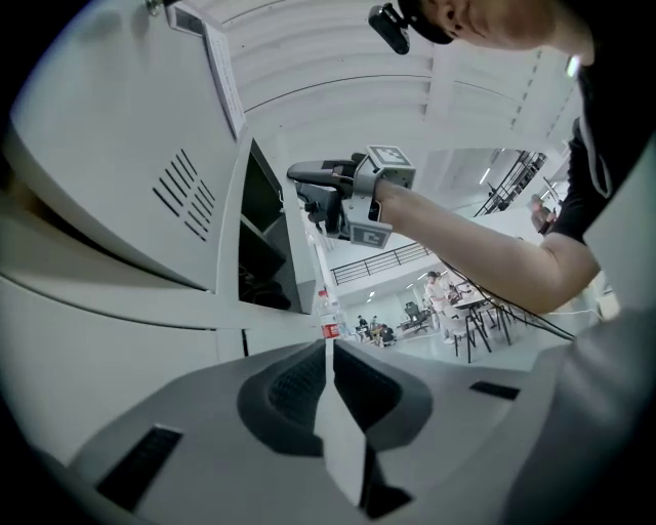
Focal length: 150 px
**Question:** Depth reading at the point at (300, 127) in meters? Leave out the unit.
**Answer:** 1.116

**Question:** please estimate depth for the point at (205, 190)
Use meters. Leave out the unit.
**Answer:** 0.120

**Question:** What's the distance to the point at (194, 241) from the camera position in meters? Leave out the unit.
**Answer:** 0.099

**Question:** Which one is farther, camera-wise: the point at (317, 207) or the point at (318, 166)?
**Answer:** point at (317, 207)

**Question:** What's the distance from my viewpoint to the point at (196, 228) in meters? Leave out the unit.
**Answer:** 0.103

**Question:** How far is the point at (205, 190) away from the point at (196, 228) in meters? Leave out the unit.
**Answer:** 0.047

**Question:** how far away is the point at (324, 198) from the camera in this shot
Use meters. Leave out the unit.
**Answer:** 0.244

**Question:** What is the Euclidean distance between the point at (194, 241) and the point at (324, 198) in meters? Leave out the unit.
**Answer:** 0.197

